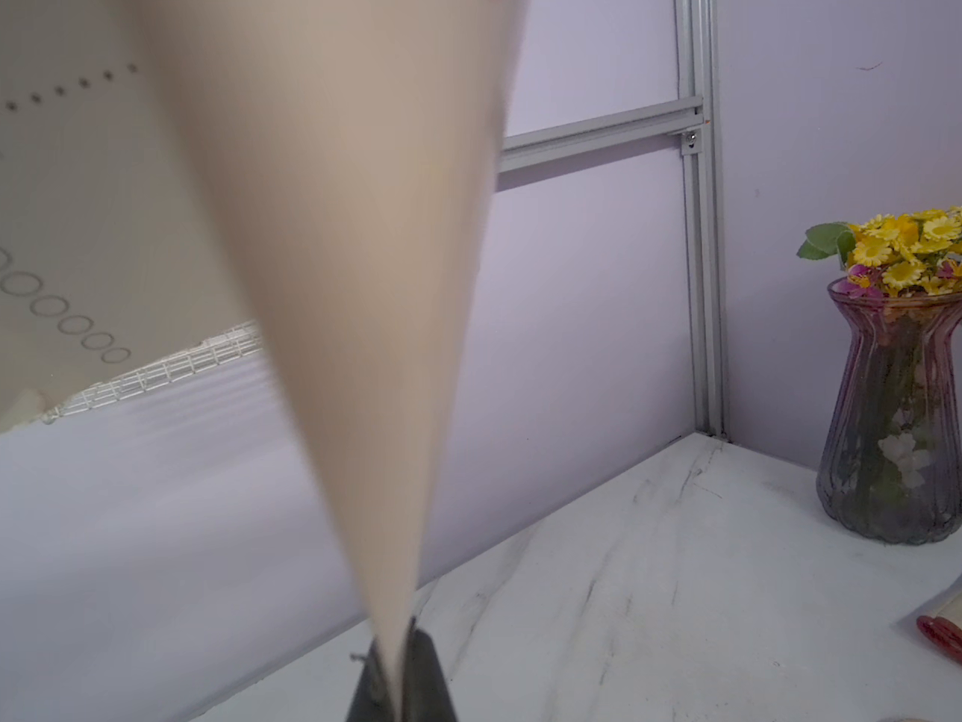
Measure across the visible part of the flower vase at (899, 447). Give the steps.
Actual span: about 21.0 cm
Edge pixels: (894, 543), (908, 296)
Span in pixels = sqrt((908 - 894)^2 + (543 - 296)^2) = 247 px
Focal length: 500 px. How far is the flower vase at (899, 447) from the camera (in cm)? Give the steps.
Distance from the camera = focal length * actual span / span in pixels = 500 * 21.0 / 247 = 42.5 cm
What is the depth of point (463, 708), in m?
0.402
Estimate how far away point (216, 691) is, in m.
0.484
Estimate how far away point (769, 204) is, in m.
0.573
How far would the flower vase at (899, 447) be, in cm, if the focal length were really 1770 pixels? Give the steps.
Distance from the camera = focal length * actual span / span in pixels = 1770 * 21.0 / 247 = 150.5 cm
